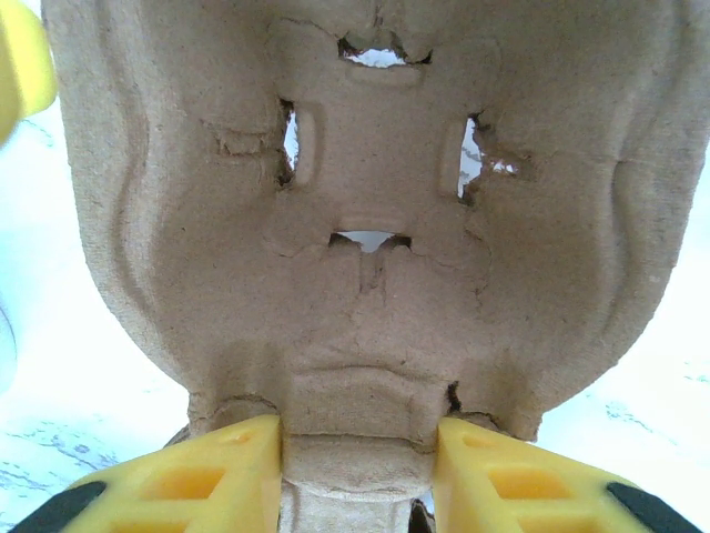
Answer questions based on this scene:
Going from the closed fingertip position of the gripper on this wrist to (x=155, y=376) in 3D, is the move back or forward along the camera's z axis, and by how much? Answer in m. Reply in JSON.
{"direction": "forward", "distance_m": 0.069}

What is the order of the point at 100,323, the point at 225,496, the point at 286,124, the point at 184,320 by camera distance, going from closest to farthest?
1. the point at 225,496
2. the point at 184,320
3. the point at 286,124
4. the point at 100,323

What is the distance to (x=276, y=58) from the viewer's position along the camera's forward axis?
0.308ft

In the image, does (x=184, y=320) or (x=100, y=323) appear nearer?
(x=184, y=320)

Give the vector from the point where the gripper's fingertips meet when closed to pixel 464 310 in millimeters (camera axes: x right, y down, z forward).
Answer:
(24, -27, 3)

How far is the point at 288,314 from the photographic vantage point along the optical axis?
9.2cm

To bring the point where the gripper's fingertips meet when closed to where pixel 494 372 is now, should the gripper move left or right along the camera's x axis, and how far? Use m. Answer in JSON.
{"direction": "right", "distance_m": 0.028}

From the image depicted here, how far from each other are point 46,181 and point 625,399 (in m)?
0.214

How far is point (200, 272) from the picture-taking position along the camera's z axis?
8.8 centimetres

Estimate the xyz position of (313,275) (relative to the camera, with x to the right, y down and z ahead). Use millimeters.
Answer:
(-9, 1, 99)

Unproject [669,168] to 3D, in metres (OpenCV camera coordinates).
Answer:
(0.052, -0.017, 0.071)

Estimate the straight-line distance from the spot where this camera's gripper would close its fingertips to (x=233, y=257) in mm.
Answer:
47

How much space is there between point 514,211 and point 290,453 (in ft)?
0.226

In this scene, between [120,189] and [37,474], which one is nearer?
[120,189]

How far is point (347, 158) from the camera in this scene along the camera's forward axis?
109 mm

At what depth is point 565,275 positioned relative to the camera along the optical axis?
0.084 meters

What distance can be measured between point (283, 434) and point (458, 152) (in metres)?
0.078

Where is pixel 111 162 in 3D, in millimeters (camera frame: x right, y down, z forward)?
(-41, -18, 72)

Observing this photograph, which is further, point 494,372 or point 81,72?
point 494,372

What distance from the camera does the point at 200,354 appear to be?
0.085 meters

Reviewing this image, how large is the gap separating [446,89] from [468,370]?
0.064 meters

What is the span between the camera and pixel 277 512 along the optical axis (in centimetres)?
8.8

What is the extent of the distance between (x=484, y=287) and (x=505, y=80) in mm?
46

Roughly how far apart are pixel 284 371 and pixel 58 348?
4.87 inches

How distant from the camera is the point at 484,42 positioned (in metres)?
0.092

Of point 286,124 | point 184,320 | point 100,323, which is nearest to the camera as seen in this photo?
point 184,320

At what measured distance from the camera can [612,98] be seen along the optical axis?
0.238 ft
